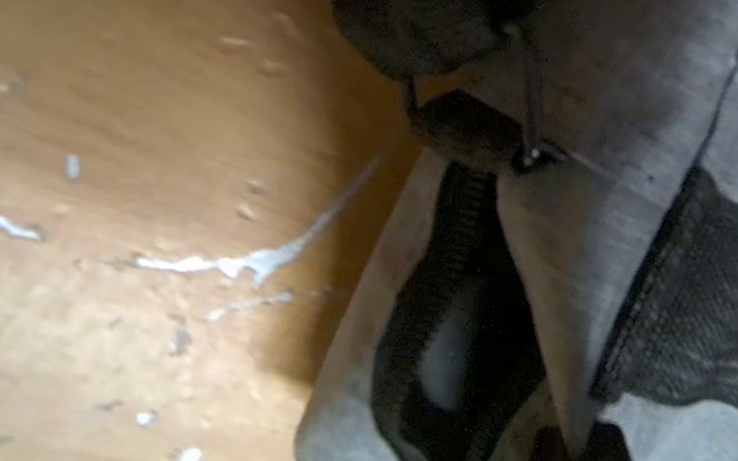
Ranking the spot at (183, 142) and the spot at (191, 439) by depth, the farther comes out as the spot at (191, 439).
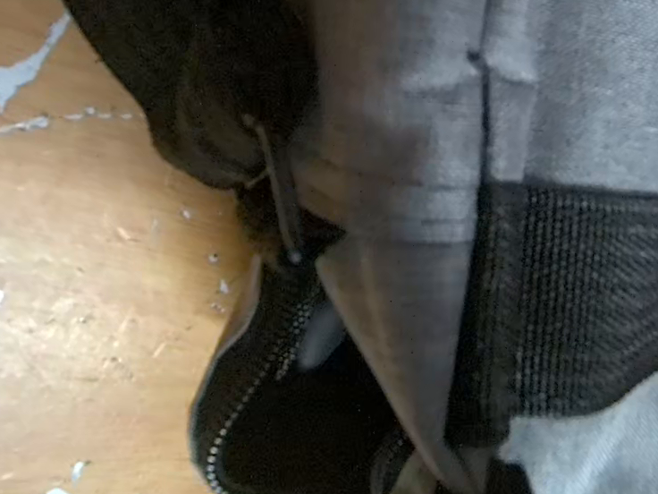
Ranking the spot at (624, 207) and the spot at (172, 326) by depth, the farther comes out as the spot at (172, 326).
